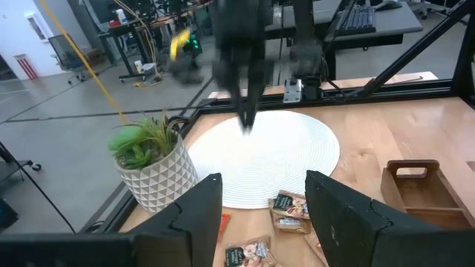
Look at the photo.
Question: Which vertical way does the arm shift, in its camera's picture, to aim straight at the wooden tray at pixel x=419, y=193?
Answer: down

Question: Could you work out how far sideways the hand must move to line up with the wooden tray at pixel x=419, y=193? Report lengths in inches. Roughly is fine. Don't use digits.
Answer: eleven inches to the right

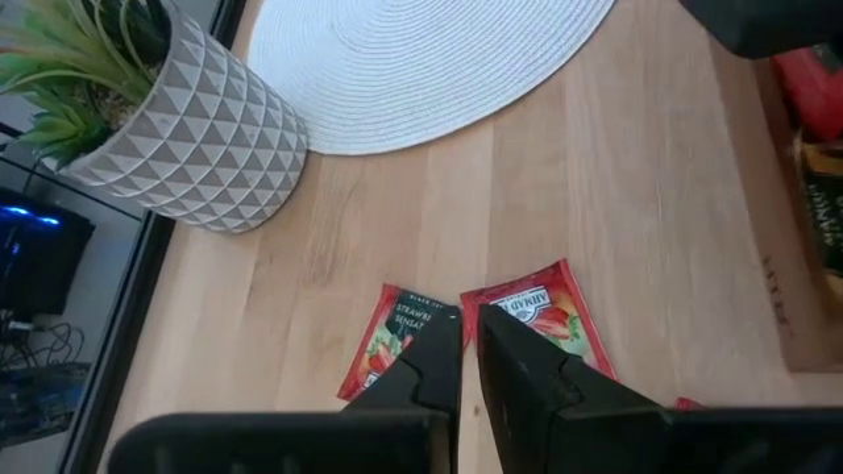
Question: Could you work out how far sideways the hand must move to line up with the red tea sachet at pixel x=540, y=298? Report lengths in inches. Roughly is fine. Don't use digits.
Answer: two inches to the right

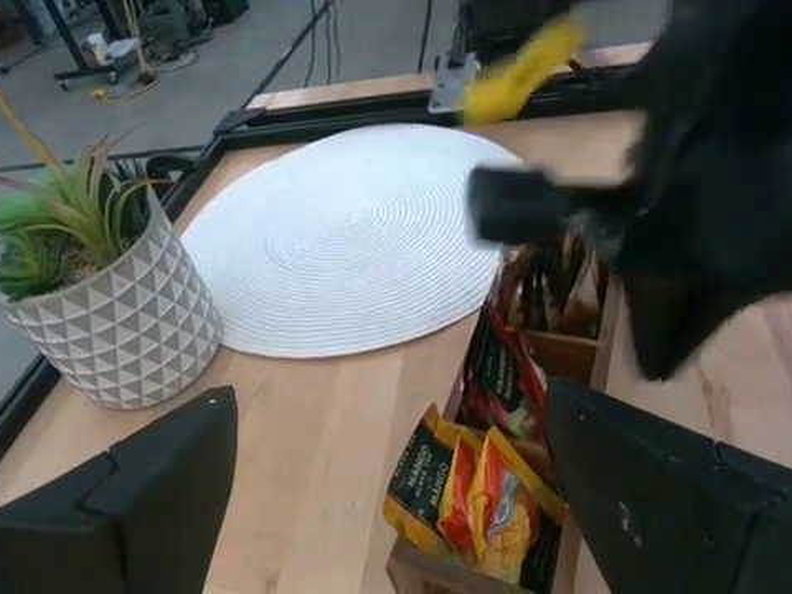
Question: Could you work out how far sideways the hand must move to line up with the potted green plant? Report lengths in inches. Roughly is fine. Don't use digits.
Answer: six inches to the left

